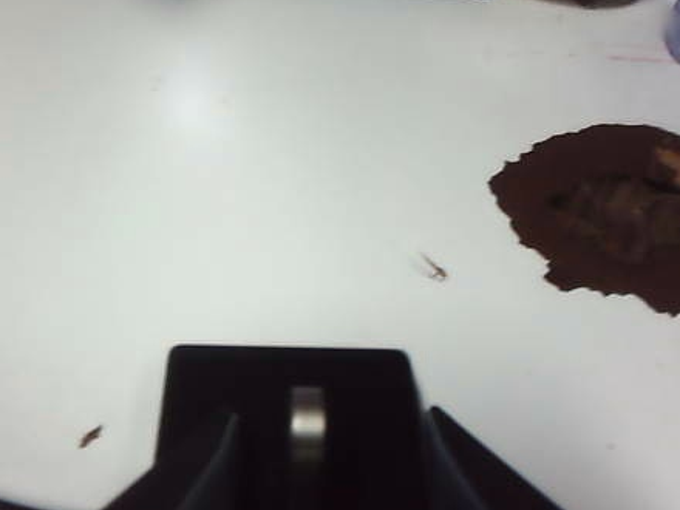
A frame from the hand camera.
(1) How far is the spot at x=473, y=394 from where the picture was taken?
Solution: approx. 143 mm
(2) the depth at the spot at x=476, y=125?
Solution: approx. 204 mm
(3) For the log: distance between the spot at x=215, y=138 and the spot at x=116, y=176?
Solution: approx. 29 mm
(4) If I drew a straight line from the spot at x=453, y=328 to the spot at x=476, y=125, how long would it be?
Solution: approx. 75 mm
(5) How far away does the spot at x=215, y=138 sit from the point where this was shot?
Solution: approx. 186 mm
